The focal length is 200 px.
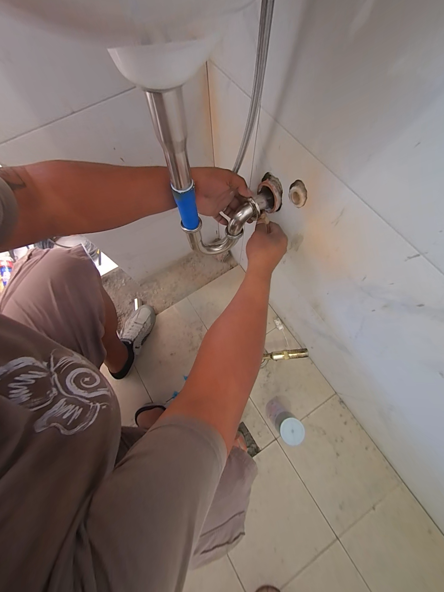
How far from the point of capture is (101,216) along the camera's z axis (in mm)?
332

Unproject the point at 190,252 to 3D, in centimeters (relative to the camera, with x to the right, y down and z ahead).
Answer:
(-13.7, -18.8, 88.7)

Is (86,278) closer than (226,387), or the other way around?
(226,387)

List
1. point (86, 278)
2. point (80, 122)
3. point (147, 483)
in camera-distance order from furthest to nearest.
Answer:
point (86, 278)
point (80, 122)
point (147, 483)

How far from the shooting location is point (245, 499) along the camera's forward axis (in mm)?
325

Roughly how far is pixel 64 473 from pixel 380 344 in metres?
0.496

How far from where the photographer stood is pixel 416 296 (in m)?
0.279

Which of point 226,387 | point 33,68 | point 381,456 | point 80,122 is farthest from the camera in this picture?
point 381,456

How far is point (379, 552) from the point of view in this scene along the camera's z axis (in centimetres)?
59.9

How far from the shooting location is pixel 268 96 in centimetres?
30.8

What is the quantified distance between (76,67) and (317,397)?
974 millimetres

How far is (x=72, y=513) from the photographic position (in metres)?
0.144

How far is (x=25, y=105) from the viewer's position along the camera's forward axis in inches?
11.75

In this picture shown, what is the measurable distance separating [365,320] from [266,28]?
0.438m

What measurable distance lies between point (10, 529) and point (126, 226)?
1.961 feet

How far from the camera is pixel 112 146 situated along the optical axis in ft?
1.311

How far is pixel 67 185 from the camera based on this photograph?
0.287 meters

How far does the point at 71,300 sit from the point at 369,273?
0.555 metres

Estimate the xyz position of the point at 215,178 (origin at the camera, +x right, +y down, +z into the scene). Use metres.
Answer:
(-0.011, -0.208, 0.358)

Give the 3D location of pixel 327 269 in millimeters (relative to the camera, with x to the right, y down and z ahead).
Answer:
(209, -53, 404)

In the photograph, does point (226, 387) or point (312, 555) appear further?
point (312, 555)

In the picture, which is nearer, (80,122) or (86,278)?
(80,122)

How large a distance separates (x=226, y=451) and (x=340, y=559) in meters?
0.767
